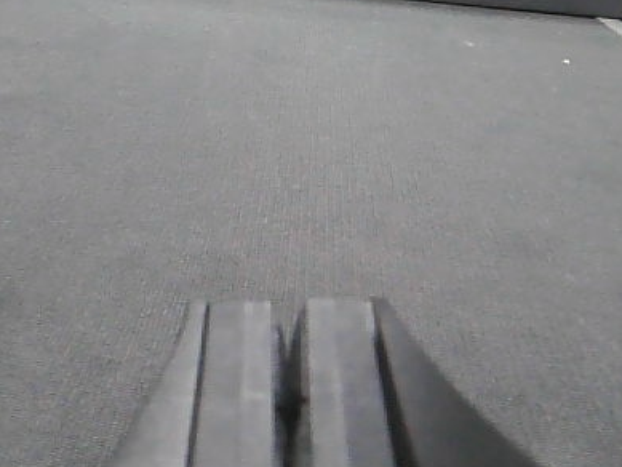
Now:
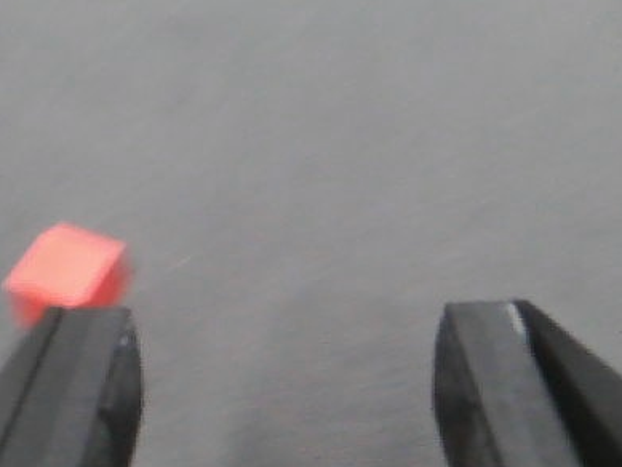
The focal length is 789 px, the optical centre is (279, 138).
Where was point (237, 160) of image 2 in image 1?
[55, 172]
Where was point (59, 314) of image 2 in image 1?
on the gripper
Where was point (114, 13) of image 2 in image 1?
out of view
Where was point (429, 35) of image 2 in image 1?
[230, 96]
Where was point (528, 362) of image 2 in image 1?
on the gripper
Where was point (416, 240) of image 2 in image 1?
[230, 207]
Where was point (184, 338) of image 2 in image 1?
[2, 281]
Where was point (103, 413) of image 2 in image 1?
on the gripper
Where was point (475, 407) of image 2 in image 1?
on the gripper
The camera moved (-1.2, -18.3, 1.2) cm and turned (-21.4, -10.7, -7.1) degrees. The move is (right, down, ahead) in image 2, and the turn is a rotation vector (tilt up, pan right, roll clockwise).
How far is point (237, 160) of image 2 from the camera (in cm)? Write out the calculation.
Same point in image 1: (55, 172)
Lens distortion: small
With the camera's turn undone = (55, 172) rotated by (21.4, 10.7, 7.1) degrees = (217, -149)
Disparity in y = -149 - 160 = -309 px
Pixels from centre = -149 - 138 = -287 px
Depth = (focal length · move down - pixels from centre · move ahead) / disparity = (789 · (-18.3) - (-287) · 1.2) / (-309) = (-14438.7 - (-344.4)) / (-309) = -14094.3 / (-309) = 45.6 cm
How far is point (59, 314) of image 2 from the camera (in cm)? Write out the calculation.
Same point in image 1: it moves with the camera, so can't triangulate
Estimated depth ≈ 11.4 cm
